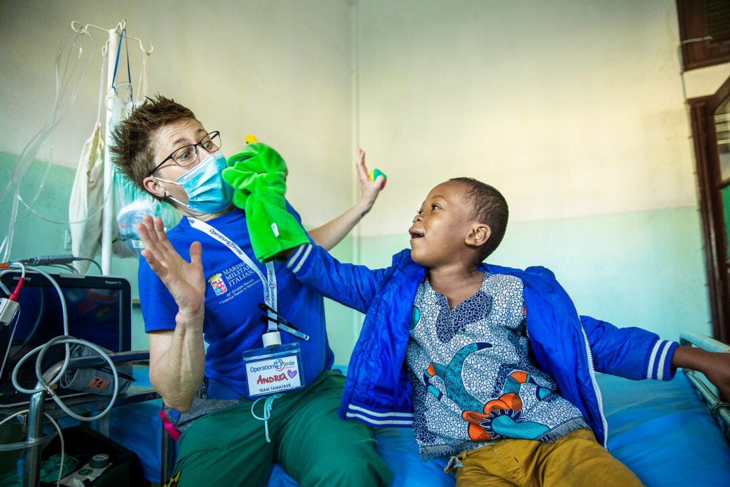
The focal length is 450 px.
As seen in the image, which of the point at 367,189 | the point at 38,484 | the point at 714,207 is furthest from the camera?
the point at 714,207

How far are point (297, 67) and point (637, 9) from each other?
2.71 meters

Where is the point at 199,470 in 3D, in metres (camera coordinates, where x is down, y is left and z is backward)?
(0.53, 0.39, -1.06)

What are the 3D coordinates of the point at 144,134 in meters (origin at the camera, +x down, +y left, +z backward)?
(-0.34, 0.68, -1.41)

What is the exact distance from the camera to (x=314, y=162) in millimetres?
3979

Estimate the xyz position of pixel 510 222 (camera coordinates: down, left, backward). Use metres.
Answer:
(-0.17, -1.19, -3.72)

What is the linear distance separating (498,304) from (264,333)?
0.65 m

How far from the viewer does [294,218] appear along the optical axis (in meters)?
1.33

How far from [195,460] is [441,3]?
14.4 feet

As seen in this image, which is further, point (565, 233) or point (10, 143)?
point (565, 233)

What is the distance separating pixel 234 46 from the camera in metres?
3.28

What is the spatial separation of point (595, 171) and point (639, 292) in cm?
95

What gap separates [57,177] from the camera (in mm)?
2211

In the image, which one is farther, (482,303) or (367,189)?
(367,189)

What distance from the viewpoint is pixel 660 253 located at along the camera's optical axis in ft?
10.6

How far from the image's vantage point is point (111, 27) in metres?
2.51

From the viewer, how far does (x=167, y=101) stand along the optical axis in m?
1.47

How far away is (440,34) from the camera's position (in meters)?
4.23

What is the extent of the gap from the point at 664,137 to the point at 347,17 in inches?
123

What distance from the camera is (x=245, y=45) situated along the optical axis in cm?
337

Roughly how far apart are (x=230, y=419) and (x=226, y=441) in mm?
68

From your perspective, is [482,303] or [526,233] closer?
[482,303]

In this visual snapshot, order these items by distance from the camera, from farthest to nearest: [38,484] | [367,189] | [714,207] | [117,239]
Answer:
1. [714,207]
2. [117,239]
3. [367,189]
4. [38,484]
